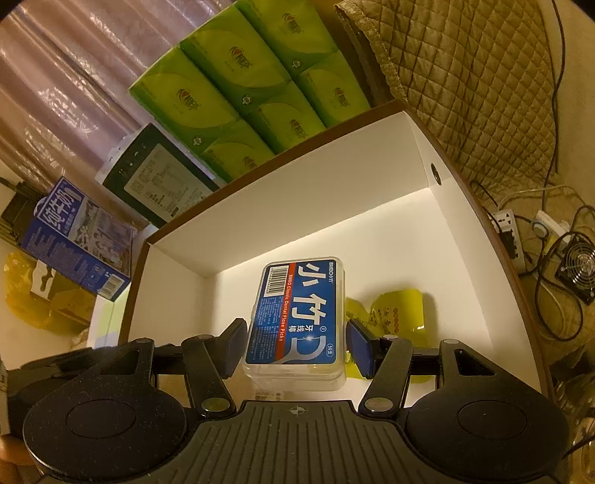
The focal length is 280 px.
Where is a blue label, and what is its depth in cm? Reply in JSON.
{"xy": [294, 328], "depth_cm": 12.6}
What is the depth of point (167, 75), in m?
0.246
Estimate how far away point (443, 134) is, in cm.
41.0
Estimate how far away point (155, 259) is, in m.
0.329
